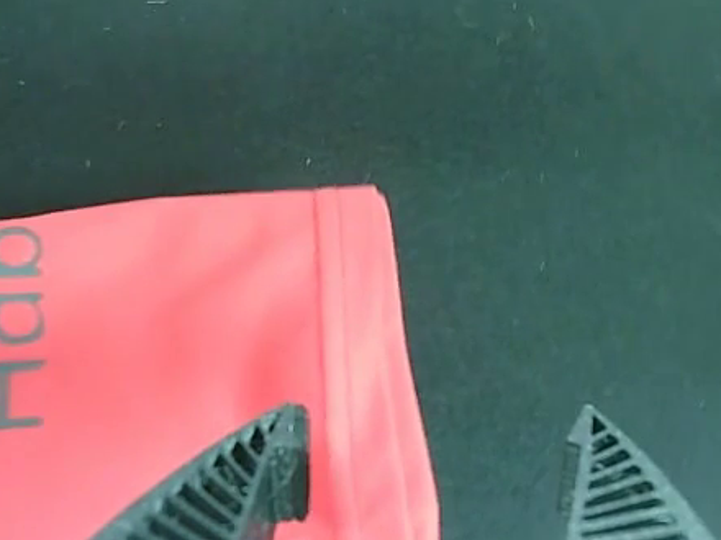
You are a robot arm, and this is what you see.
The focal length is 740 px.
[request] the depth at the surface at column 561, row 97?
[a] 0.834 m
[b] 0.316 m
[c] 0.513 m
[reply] [b]
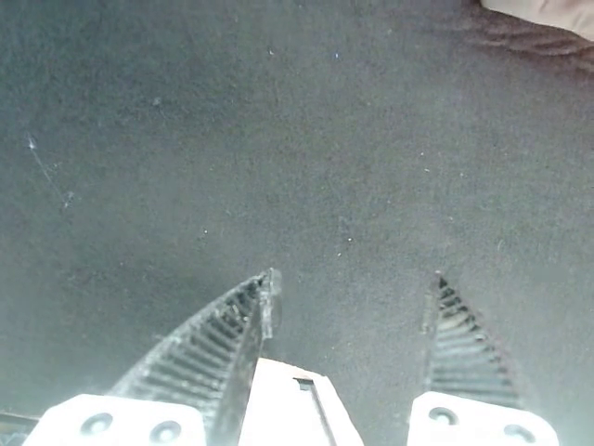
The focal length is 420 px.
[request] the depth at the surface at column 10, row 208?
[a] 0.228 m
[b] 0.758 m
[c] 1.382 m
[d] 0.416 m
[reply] [a]
